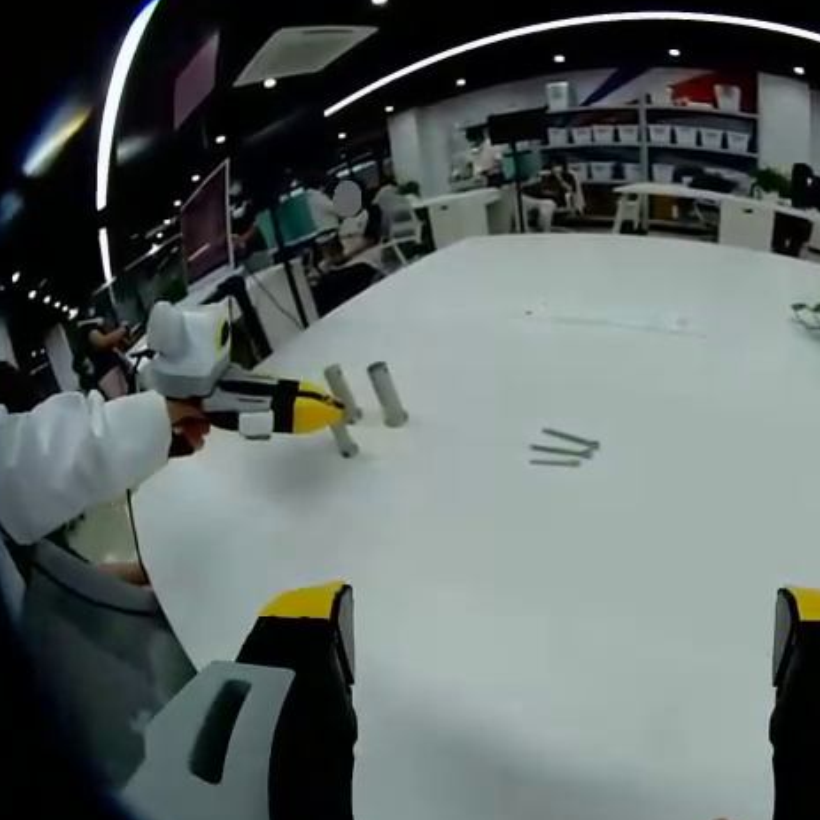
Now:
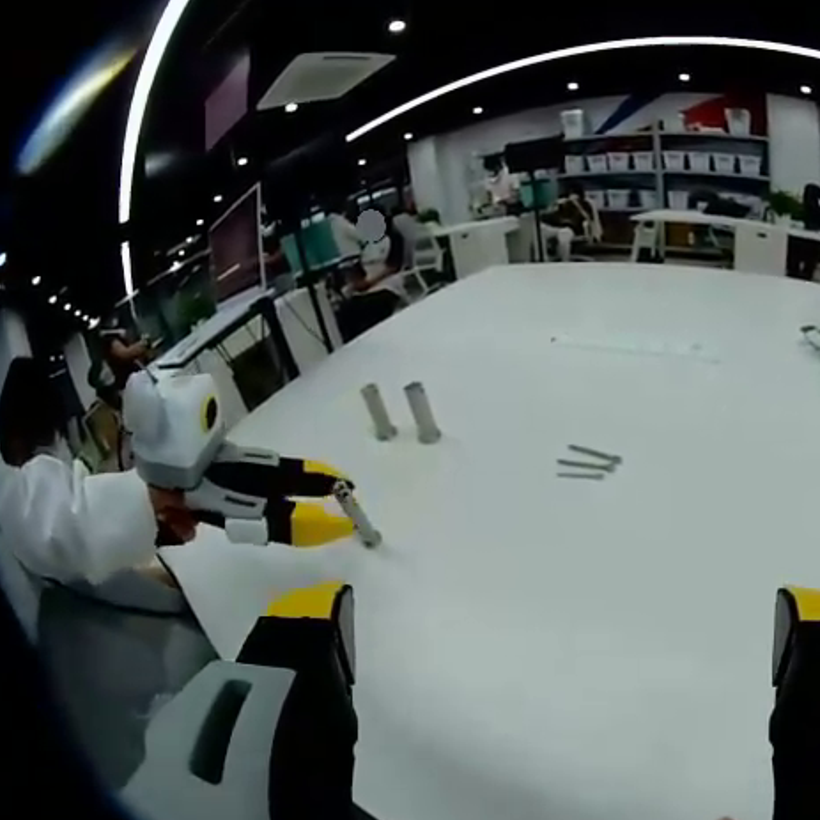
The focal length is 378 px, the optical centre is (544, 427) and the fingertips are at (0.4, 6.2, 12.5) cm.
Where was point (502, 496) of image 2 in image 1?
[472, 485]
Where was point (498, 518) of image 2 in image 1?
[468, 509]
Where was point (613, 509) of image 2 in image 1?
[593, 497]
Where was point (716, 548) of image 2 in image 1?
[703, 543]
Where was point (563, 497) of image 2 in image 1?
[539, 485]
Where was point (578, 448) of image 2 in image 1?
[553, 433]
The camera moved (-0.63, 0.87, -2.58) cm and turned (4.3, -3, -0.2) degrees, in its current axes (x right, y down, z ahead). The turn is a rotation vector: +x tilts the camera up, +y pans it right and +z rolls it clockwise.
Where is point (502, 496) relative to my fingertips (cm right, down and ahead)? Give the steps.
Match in image 1: (472, 485)
Lens distortion: small
Corrected for the turn = (472, 485) rotated by (-4.3, 3, 0.2) degrees = (491, 514)
Disparity in y = 514 − 496 = 18 px
Pixels from centre = 514 − 427 = 87 px
Depth = (focal length × move down − pixels from centre × move ahead) ÷ disparity = (378 × 0.87 − 87 × (-2.58)) ÷ 18 = (328.86 − (-224.46)) ÷ 18 = 553.32 ÷ 18 = 30.7 cm
Right of the camera ≈ -3.5 cm
Down from the camera ≈ 5.8 cm
Offset = (right, down, depth) − fingertips = (-3.5, 5.8, 30.7) − (0.4, 6.2, 12.5) = (-3.9, -0.4, 18.2) cm
Between the fingers? no
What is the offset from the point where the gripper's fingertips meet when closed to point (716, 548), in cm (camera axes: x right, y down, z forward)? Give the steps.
Match in image 1: (703, 543)
Lens distortion: significant, but it mostly cancels in the depth
Corrected for the turn = (703, 543) rotated by (-4.3, 3, 0.2) degrees = (731, 579)
Disparity in y = 579 − 548 = 31 px
Pixels from centre = 579 − 427 = 152 px
Depth = (focal length × move down − pixels from centre × move ahead) ÷ disparity = (378 × 0.87 − 152 × (-2.58)) ÷ 31 = (328.86 − (-392.16)) ÷ 31 = 721.02 ÷ 31 = 23.3 cm
Right of the camera ≈ 11.9 cm
Down from the camera ≈ 8.4 cm
Offset = (right, down, depth) − fingertips = (11.9, 8.4, 23.3) − (0.4, 6.2, 12.5) = (11.5, 2.2, 10.8) cm
Between the fingers? no
